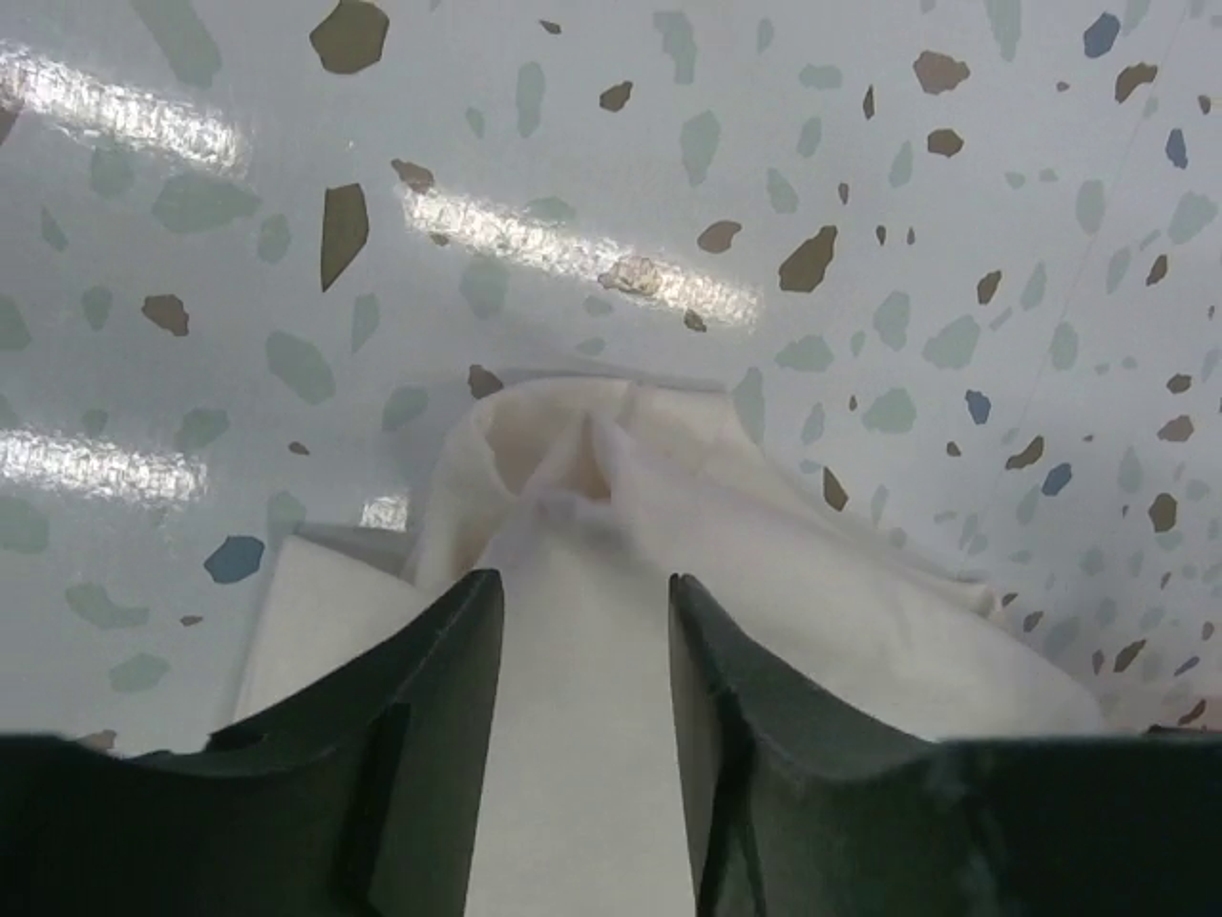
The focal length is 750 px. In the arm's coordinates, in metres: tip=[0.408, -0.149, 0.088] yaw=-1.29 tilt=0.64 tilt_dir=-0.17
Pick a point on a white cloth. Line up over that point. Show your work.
White cloth: at (592, 488)
Spot straight below the gripper: (519, 494)
Gap right in the picture ≈ 0.021 m
Gap up in the picture ≈ -0.001 m
Picture right, in the arm's axes = (cos(yaw), sin(yaw)) = (cos(-1.29), sin(-1.29)) = (0.277, -0.961)
Picture up, in the arm's axes = (-sin(yaw), cos(yaw)) = (0.961, 0.277)
Move = gap right × picture right + gap up × picture up = 0.021 × (0.277, -0.961) + (-0.001) × (0.961, 0.277) = (0.005, -0.020) m
Target = tip + move = (0.408, -0.149) + (0.005, -0.020) = (0.413, -0.169) m
Distance to move = √(0.005² + (-0.020)²) = 0.021 m
Lined up already (within 0.02 m)? 0.021 ≥ 0.02, so no
